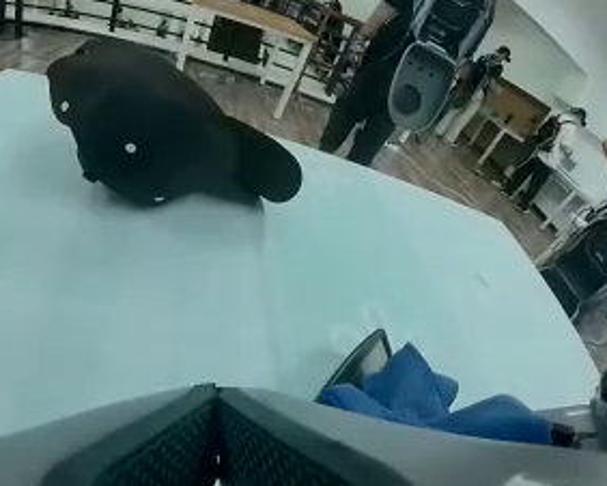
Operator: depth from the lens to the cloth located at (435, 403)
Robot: 8.3 in
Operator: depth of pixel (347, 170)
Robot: 24.1 in
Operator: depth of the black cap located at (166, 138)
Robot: 9.5 in
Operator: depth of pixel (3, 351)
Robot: 6.0 in
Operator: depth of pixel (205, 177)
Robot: 11.8 in
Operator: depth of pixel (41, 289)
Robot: 7.7 in
